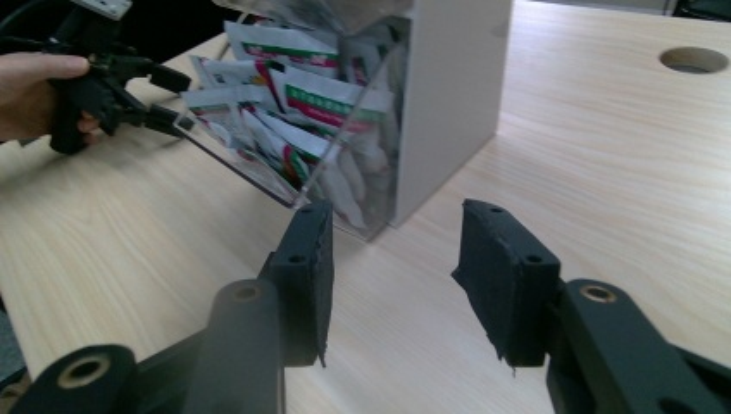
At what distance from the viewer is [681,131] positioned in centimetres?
27.2

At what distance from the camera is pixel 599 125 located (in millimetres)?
292

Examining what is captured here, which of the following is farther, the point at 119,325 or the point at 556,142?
the point at 556,142

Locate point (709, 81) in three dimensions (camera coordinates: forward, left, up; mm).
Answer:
(303, -280, 101)

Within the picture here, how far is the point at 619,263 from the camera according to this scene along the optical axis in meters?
0.212

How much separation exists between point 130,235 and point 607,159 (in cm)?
36.3

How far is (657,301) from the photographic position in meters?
0.195

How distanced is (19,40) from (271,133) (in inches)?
11.31

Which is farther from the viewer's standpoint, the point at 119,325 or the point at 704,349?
the point at 119,325

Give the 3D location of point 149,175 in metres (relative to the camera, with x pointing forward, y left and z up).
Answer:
(0.344, 0.199, 0.029)

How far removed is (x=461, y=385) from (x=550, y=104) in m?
0.248

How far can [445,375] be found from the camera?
0.188 meters

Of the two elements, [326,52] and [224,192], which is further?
[224,192]

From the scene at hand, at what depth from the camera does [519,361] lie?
0.078 meters

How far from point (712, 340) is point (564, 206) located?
0.099 metres

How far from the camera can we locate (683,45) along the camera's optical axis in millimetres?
344

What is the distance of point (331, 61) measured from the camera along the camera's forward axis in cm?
19.0
